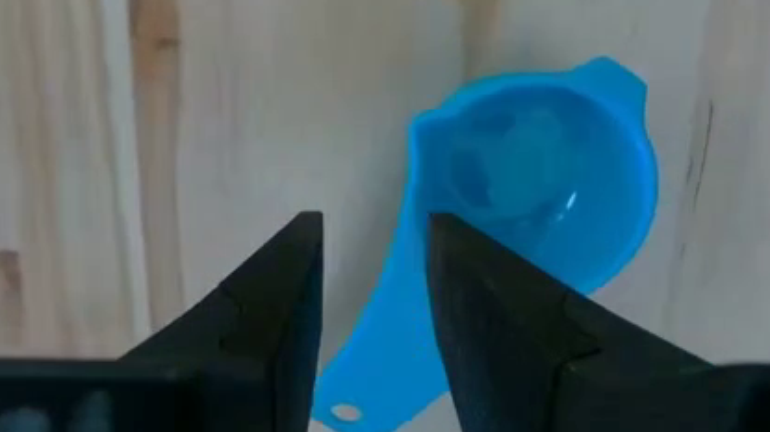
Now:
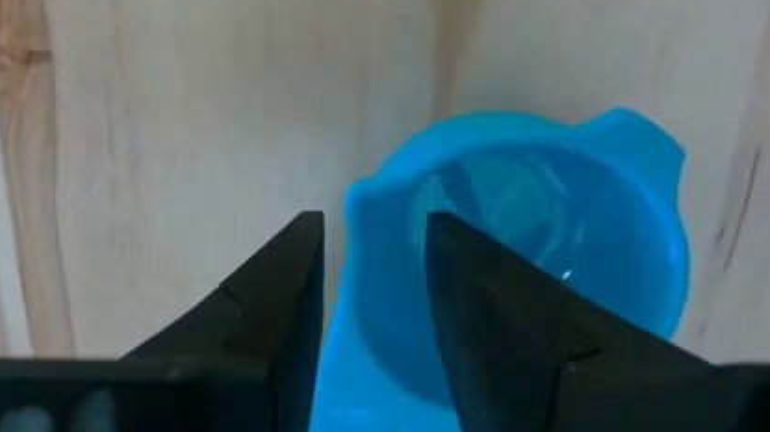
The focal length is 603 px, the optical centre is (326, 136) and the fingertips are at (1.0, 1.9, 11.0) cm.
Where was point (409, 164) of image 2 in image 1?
[454, 105]
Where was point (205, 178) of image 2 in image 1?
[290, 137]
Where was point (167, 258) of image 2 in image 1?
[259, 202]
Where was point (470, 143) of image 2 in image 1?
[495, 87]
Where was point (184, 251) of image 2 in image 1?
[273, 196]
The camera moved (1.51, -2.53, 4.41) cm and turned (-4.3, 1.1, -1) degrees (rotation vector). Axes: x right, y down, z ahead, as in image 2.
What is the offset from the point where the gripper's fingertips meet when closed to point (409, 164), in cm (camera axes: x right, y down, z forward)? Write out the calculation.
Same point in image 1: (454, 105)
Lens distortion: small
With the camera's turn undone = (454, 105) rotated by (4.3, -1.1, 1) degrees = (444, 62)
Parallax in y = 62 - 164 = -102 px
Pixels from centre = 62 - 136 = -74 px
Depth = (focal length · move down - pixels from centre · move ahead) / parallax = (603 · (-2.53) - (-74) · 4.41) / (-102) = (-1525.59 - (-326.34)) / (-102) = -1199.25 / (-102) = 11.8 cm
Right of the camera = (x - centre x) · depth / focal length = (409 - 326) · 11.8 / 603 = 1.6 cm
Down from the camera = (y - centre y) · depth / focal length = (164 - 136) · 11.8 / 603 = 0.5 cm
Offset = (right, down, depth) - fingertips = (1.6, 0.5, 11.8) - (1.0, 1.9, 11.0) = (0.6, -1.4, 0.8) cm
Between the fingers? maybe
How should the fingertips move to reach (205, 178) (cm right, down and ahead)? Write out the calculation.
Same point in image 1: (290, 137)
Lens distortion: small
With the camera's turn undone = (290, 137) rotated by (4.3, -1.1, 1) degrees = (279, 91)
Parallax in y = 91 - 178 = -87 px
Pixels from centre = 91 - 136 = -45 px
Depth = (focal length · move down - pixels from centre · move ahead) / parallax = (603 · (-2.53) - (-45) · 4.41) / (-87) = (-1525.59 - (-198.45)) / (-87) = -1327.14 / (-87) = 15.3 cm
Right of the camera = (x - centre x) · depth / focal length = (205 - 326) · 15.3 / 603 = -3.1 cm
Down from the camera = (y - centre y) · depth / focal length = (178 - 136) · 15.3 / 603 = 1.1 cm
Offset = (right, down, depth) - fingertips = (-3.1, 1.1, 15.3) - (1.0, 1.9, 11.0) = (-4.1, -0.8, 4.3) cm
Between the fingers? no
